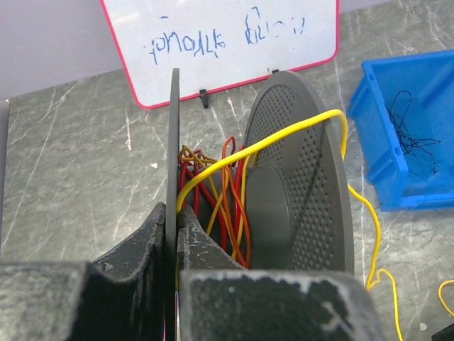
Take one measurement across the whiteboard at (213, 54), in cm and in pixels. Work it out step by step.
True span ≈ 42.7 cm
Edges: (119, 54), (335, 54)
Apparent span = 335 - 119 = 216 px
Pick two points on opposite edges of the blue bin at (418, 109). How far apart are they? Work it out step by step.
True span ≈ 24.8 cm
Edges: (412, 55), (430, 208)
Apparent span = √((430 - 412)² + (208 - 55)²) = 154 px
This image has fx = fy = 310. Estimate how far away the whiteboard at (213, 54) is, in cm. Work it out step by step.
Depth = focal length · true span / apparent span = 310 · 42.7 / 216 = 61.3 cm
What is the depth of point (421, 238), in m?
0.492
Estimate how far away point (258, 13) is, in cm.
56.1
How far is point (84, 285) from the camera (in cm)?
3.4
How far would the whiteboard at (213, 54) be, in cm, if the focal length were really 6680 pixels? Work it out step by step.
Depth = focal length · true span / apparent span = 6680 · 42.7 / 216 = 1320.5 cm
